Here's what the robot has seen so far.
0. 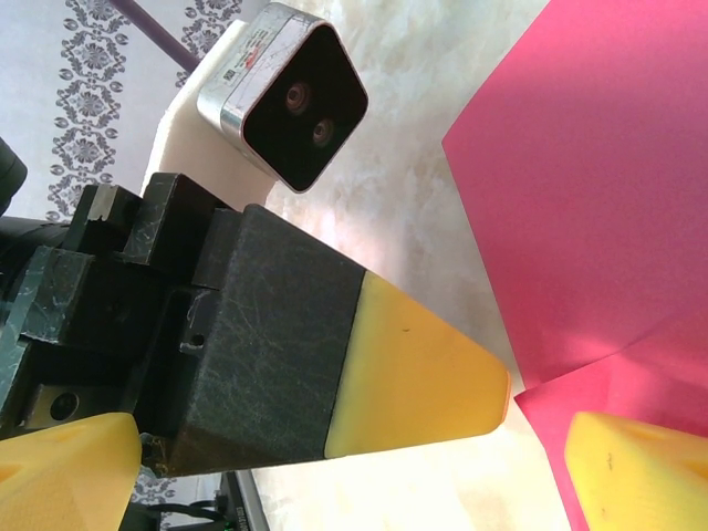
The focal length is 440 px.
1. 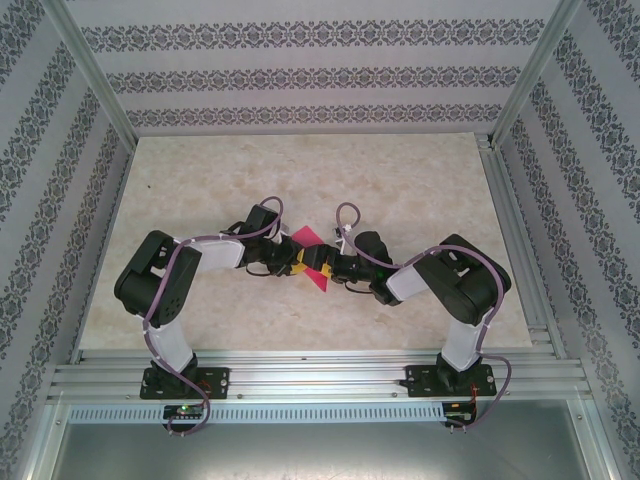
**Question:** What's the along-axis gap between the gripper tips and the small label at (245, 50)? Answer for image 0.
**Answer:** Around 58 millimeters.

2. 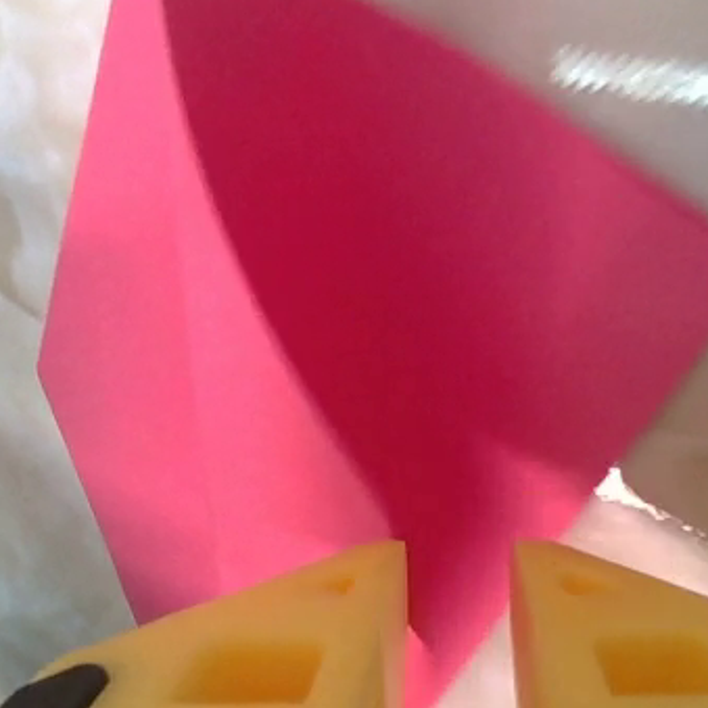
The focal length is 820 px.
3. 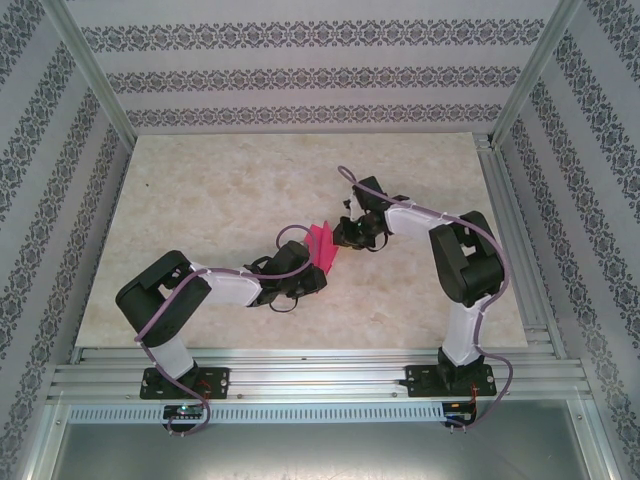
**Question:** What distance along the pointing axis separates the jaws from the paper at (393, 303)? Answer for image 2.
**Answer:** Around 29 millimeters.

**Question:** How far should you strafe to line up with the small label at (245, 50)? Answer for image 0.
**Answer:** 29 millimeters to the left.

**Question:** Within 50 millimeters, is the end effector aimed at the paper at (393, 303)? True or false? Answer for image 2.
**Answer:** True.

